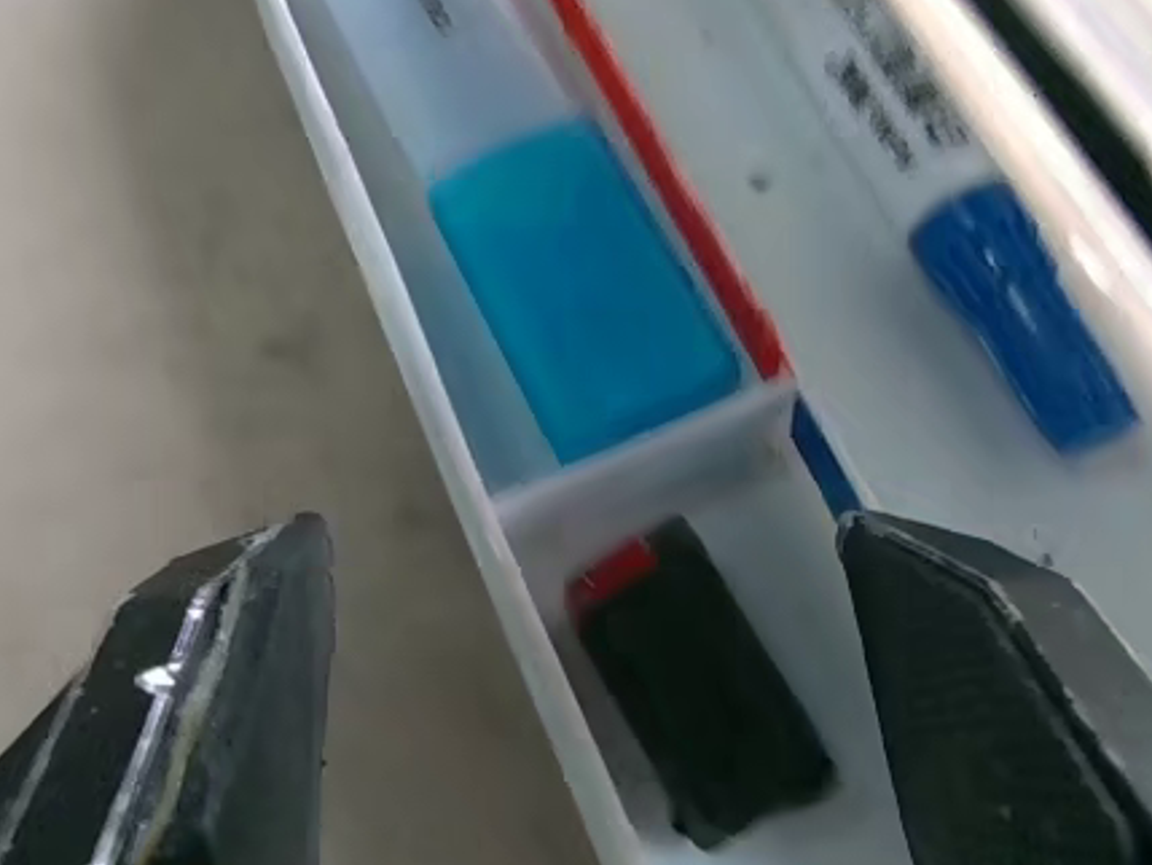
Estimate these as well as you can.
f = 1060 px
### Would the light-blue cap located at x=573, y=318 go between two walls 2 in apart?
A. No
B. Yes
B.

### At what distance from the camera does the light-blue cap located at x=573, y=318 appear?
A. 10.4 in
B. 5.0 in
B.

